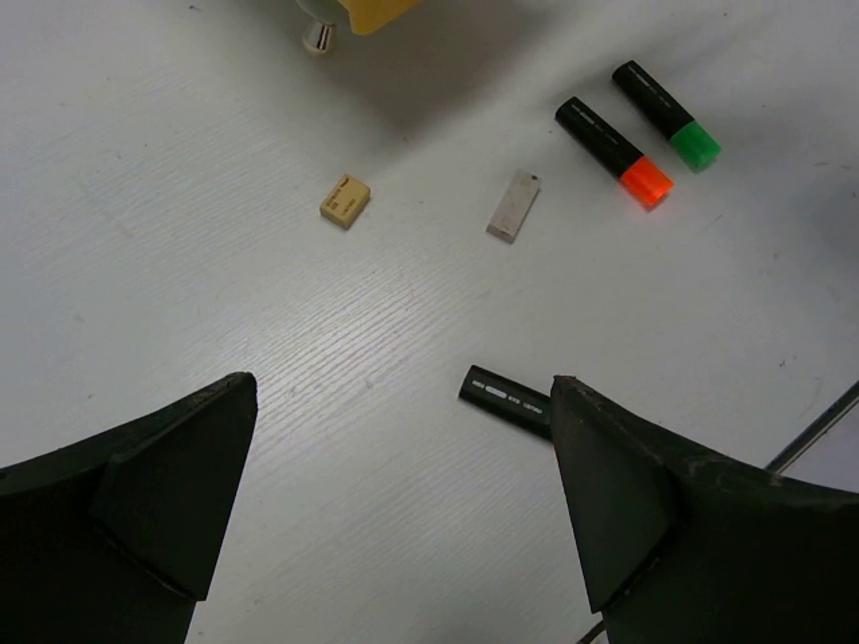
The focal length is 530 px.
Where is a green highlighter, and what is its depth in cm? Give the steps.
Position in the image: (661, 108)
Opposite edges: (621, 67), (710, 162)
Apparent size = sqrt((710 - 621)**2 + (162 - 67)**2) = 130 px
True size ~ 10.5 cm
Depth = focal length * true size / apparent size = 530 * 10.5 / 130 = 42.8 cm
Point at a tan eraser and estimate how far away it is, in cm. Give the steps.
Position in the image: (346, 200)
Opposite edges: (332, 220), (361, 182)
Apparent size = sqrt((361 - 332)**2 + (220 - 182)**2) = 48 px
True size ~ 3.5 cm
Depth = focal length * true size / apparent size = 530 * 3.5 / 48 = 38.6 cm
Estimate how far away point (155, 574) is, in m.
0.09
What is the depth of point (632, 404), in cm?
36.0
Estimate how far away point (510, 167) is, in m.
0.40
